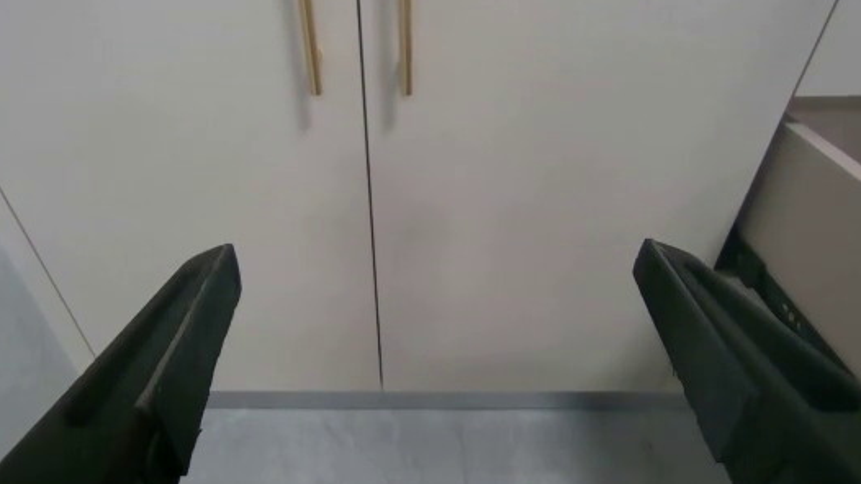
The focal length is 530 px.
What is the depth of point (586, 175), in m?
0.579
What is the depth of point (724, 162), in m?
0.567
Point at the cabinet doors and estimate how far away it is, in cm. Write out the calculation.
Position in the image: (534, 180)
Edges: (372, 187), (747, 187)
Apparent span = 747 − 372 = 375 px
Physical span ≈ 41.8 cm
Distance = focal length × physical span / apparent span = 530 × 41.8 / 375 = 59.1 cm
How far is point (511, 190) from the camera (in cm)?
59.2
